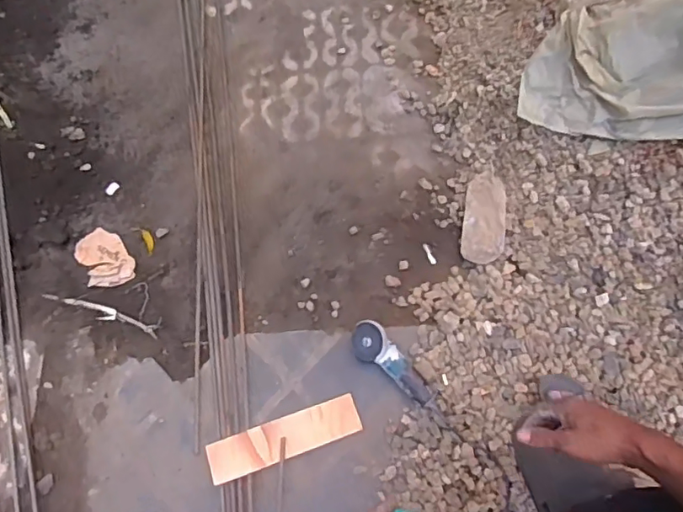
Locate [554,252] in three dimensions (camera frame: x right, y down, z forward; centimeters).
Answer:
(57.9, -1.0, 145.5)

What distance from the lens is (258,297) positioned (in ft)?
5.271

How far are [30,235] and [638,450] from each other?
174.6 cm

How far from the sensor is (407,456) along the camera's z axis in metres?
1.368

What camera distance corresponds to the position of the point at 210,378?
150.1 cm

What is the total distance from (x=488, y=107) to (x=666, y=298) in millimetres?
761

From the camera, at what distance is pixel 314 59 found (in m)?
1.897

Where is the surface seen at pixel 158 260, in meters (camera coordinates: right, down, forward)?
(-0.572, 0.014, 1.675)

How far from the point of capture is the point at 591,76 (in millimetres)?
1453

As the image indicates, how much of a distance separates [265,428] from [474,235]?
0.806m

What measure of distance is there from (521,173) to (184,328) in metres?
1.090

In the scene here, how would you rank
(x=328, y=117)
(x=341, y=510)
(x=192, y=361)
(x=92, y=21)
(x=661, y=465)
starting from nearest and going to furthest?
(x=661, y=465), (x=341, y=510), (x=192, y=361), (x=328, y=117), (x=92, y=21)

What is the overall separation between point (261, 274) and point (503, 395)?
2.531ft

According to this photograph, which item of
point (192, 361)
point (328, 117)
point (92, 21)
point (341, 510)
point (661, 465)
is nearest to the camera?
point (661, 465)

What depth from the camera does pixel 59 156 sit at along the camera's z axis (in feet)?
5.995

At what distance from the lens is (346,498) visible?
4.467 ft

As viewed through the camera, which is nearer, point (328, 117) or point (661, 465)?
point (661, 465)

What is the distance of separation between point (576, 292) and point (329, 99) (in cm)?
101.3

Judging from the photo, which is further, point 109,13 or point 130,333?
point 109,13

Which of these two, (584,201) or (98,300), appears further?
(98,300)

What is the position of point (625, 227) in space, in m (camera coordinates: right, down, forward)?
(0.721, -0.072, 1.359)

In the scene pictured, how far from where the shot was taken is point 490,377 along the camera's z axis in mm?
1401

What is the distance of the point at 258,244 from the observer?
5.476ft
